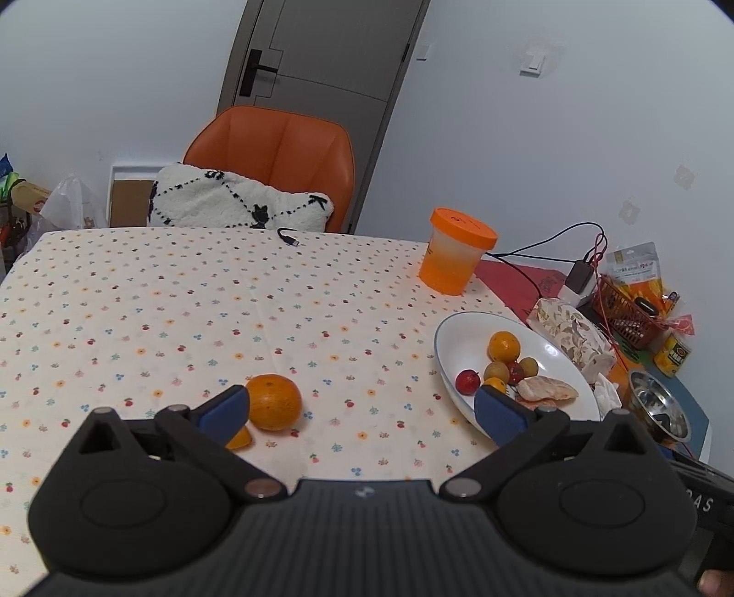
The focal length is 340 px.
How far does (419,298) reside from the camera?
0.465 m

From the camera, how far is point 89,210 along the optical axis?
1.073 m

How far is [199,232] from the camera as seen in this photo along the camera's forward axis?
441 mm

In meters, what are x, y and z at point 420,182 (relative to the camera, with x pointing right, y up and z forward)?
(0.257, 0.564, 1.461)

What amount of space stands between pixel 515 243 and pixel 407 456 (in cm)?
98.8

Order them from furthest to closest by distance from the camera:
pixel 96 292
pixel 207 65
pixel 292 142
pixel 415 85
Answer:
pixel 415 85, pixel 207 65, pixel 292 142, pixel 96 292

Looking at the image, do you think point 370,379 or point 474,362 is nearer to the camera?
point 370,379

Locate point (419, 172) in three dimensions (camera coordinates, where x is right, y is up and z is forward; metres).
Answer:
(0.252, 0.612, 1.467)

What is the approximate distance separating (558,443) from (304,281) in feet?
1.193

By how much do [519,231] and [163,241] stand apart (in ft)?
3.359

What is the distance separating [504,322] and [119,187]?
5.228 ft

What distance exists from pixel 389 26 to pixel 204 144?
1267 millimetres

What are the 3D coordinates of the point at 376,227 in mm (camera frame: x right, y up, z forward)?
(69, 427, 1798)

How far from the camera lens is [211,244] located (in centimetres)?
42.4

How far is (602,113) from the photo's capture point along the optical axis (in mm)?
693

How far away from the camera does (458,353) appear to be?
1.158ft

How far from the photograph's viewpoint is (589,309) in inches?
26.75

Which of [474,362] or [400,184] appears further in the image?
[400,184]

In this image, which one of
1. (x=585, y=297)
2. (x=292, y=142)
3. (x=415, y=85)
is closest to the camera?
(x=585, y=297)

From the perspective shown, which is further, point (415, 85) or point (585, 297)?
point (415, 85)

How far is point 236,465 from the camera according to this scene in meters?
0.066

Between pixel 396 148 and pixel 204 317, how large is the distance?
1567mm

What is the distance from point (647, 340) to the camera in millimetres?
581
